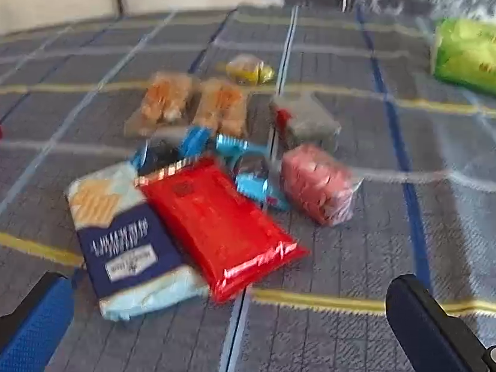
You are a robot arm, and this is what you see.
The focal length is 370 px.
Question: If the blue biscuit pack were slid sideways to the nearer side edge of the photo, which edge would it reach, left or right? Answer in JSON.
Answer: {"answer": "left"}

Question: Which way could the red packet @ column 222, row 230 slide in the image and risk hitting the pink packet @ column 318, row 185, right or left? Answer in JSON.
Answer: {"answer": "right"}

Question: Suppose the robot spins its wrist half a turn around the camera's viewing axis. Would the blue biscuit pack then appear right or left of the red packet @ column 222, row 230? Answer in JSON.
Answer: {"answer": "right"}

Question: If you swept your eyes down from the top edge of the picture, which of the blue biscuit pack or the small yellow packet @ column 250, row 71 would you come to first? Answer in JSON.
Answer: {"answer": "the small yellow packet"}

